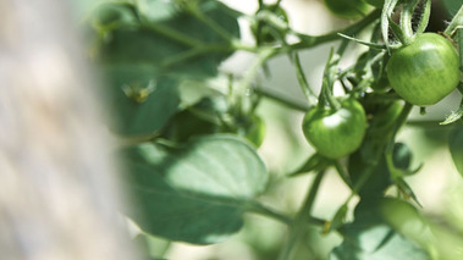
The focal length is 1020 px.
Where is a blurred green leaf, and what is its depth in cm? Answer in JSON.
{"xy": [161, 56], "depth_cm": 38.7}
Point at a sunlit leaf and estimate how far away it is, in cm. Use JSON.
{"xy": [196, 187], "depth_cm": 36.3}
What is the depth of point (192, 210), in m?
0.360
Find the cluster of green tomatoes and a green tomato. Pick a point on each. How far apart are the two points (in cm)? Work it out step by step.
Cluster of green tomatoes: at (404, 66), depth ≈ 28.0 cm
Green tomato: at (424, 70), depth ≈ 27.8 cm
Offset in the image plane ≈ 0.5 cm
Depth offset = 28.0 − 27.8 = 0.2 cm
Total distance = √(offset in the image plane² + depth offset²) = √(0.5² + 0.2²) = 0.5 cm
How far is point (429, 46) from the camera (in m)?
0.278
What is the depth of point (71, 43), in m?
0.206
